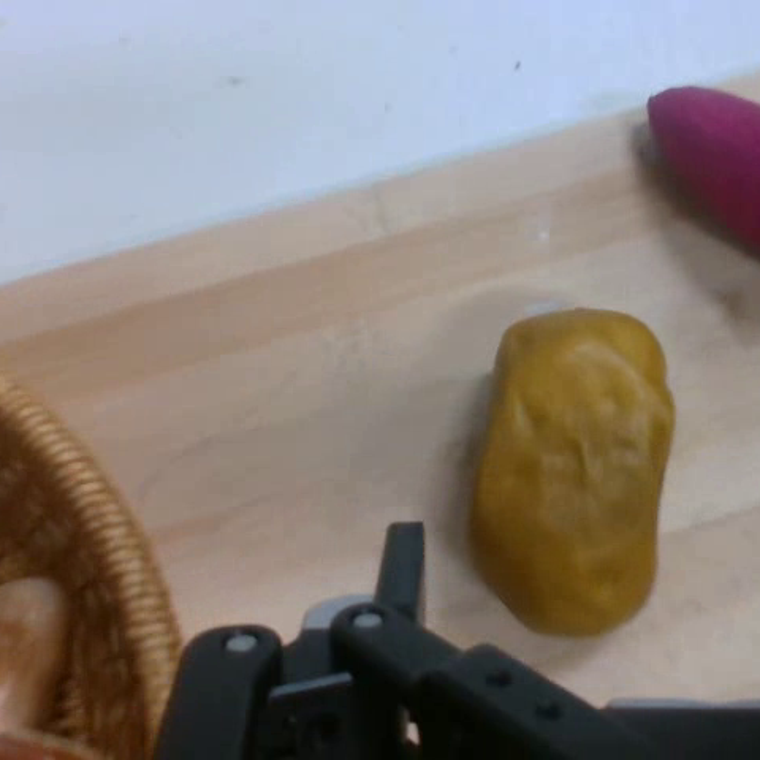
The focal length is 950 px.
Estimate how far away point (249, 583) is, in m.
0.29
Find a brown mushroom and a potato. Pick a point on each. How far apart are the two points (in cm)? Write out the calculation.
Brown mushroom: pixel (15, 659), depth ≈ 24.6 cm
Potato: pixel (577, 466), depth ≈ 26.2 cm
Difference in the image plane ≈ 15.3 cm
Depth difference = 26.2 − 24.6 = 1.6 cm
Straight-line distance = √(difference in the image plane² + depth difference²) = √(15.3² + 1.6²) = 15.4 cm
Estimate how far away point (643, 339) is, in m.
0.28
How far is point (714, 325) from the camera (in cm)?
31.9
